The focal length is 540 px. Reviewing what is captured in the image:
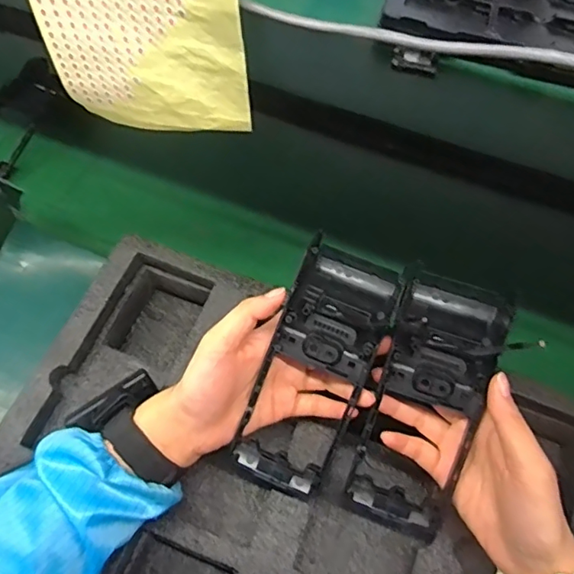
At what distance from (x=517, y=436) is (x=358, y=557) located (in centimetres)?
16.6

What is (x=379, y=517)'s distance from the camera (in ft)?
1.287

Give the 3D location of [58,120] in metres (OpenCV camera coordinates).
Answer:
(-0.294, -0.214, 0.696)

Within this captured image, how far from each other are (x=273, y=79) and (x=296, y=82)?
0.129ft

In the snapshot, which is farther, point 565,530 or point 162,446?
point 162,446

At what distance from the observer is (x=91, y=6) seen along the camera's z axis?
1.011ft

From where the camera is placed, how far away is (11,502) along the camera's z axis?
14.32 inches

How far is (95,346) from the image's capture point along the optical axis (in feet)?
1.585

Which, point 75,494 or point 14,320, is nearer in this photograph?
point 75,494

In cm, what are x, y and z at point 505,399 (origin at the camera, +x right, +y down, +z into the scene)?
(13.8, 7.1, 34.0)

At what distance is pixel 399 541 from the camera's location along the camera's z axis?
41.9 centimetres

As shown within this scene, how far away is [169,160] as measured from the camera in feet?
2.459

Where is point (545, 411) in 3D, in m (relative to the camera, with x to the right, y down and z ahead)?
(0.217, 0.104, 0.454)

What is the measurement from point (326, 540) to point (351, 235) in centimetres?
40.7

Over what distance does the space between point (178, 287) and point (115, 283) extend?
0.225 feet

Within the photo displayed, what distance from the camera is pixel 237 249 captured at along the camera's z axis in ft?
2.014

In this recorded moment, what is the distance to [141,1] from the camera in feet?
0.993

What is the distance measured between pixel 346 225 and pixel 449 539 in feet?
1.399

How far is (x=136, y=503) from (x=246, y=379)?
11.0 centimetres

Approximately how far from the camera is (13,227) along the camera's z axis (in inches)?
23.84

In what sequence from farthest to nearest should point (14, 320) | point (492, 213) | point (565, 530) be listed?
point (492, 213)
point (14, 320)
point (565, 530)

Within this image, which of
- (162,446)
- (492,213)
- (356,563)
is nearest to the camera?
(162,446)

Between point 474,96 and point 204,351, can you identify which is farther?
point 474,96
